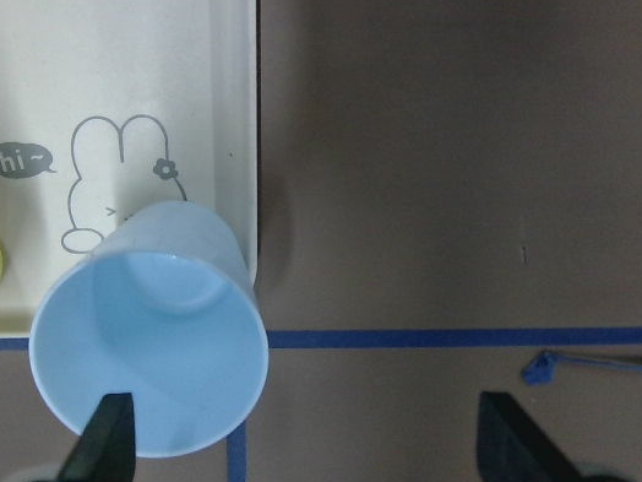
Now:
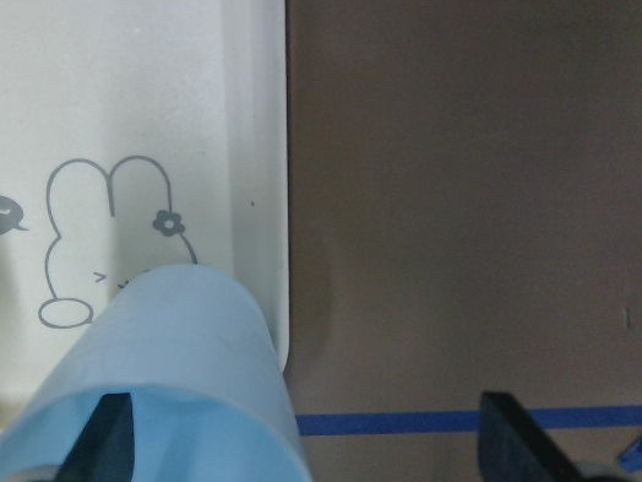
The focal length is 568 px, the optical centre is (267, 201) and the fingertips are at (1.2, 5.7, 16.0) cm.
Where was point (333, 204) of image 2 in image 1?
[293, 157]
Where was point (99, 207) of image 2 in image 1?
[112, 155]
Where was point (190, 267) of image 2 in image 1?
[181, 203]
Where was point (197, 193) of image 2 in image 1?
[188, 145]
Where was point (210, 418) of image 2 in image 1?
[191, 322]
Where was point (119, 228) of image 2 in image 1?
[127, 172]
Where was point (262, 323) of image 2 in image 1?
[237, 248]
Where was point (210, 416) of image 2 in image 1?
[191, 321]
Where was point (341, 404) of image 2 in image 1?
[298, 322]
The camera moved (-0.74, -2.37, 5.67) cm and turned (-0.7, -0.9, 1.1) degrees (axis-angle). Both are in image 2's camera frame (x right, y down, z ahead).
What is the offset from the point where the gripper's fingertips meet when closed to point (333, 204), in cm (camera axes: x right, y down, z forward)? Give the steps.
In image 1: (293, 157)
Lens distortion: small
Without the rotation = (293, 157) rotated by (0.7, 0.9, -1.1) degrees = (301, 149)
Parallax in y = 149 - 204 = -55 px
Pixels from centre = 149 - 201 = -52 px
Depth = (focal length · move down - pixels from centre · move ahead) / parallax = (568 · (-2.37) - (-52) · 5.67) / (-55) = (-1346.16 - (-294.84)) / (-55) = -1051.32 / (-55) = 19.1 cm
Right of the camera = (x - centre x) · depth / focal length = (333 - 267) · 19.1 / 568 = 2.2 cm
Down from the camera = (y - centre y) · depth / focal length = (204 - 201) · 19.1 / 568 = 0.1 cm
Offset = (right, down, depth) - fingertips = (2.2, 0.1, 19.1) - (1.2, 5.7, 16.0) = (1.0, -5.6, 3.1) cm
Would closing now pinch that exact spot? no
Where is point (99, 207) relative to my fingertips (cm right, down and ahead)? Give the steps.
In image 1: (112, 155)
Lens distortion: small
Without the rotation = (112, 155) rotated by (0.7, 0.9, -1.1) degrees = (120, 151)
Parallax in y = 151 - 207 = -56 px
Pixels from centre = 151 - 201 = -50 px
Depth = (focal length · move down - pixels from centre · move ahead) / parallax = (568 · (-2.37) - (-50) · 5.67) / (-56) = (-1346.16 - (-283.5)) / (-56) = -1062.66 / (-56) = 19.0 cm
Right of the camera = (x - centre x) · depth / focal length = (99 - 267) · 19.0 / 568 = -5.6 cm
Down from the camera = (y - centre y) · depth / focal length = (207 - 201) · 19.0 / 568 = 0.2 cm
Offset = (right, down, depth) - fingertips = (-5.6, 0.2, 19.0) - (1.2, 5.7, 16.0) = (-6.8, -5.5, 3.0) cm
Would closing now pinch that exact spot? no
